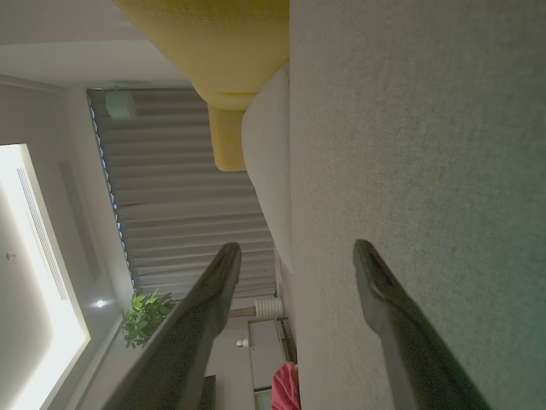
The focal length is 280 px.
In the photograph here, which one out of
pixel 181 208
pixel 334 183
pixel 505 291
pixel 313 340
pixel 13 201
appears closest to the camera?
pixel 505 291

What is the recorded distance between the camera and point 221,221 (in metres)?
4.028

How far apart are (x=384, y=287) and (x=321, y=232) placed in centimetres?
17.8

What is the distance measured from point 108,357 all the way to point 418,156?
4243mm

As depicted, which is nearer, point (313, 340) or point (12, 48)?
point (313, 340)

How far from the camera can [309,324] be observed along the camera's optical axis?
329 mm

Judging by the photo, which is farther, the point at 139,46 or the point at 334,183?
the point at 139,46

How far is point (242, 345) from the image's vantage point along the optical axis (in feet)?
10.289

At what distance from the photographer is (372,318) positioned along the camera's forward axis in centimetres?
8.0

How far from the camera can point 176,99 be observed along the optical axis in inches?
142.25

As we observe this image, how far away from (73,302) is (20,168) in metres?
1.513

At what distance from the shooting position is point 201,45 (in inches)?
24.96

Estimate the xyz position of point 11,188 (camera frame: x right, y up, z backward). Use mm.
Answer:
(-2425, 148, -2703)

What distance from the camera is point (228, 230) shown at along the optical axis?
160.48 inches

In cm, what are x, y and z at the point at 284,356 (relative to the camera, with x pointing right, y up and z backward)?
(11.3, -151.3, -269.0)

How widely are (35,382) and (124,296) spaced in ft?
5.068

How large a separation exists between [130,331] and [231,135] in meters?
2.581

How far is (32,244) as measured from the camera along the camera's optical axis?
113.85 inches

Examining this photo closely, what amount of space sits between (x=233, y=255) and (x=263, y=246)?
13.594 feet

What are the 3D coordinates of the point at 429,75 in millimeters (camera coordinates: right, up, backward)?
(66, 55, -117)

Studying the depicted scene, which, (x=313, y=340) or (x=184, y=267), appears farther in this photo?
(x=184, y=267)

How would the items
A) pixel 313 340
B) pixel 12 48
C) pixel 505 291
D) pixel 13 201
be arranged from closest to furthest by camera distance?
pixel 505 291 → pixel 313 340 → pixel 12 48 → pixel 13 201

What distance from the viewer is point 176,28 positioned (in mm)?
557
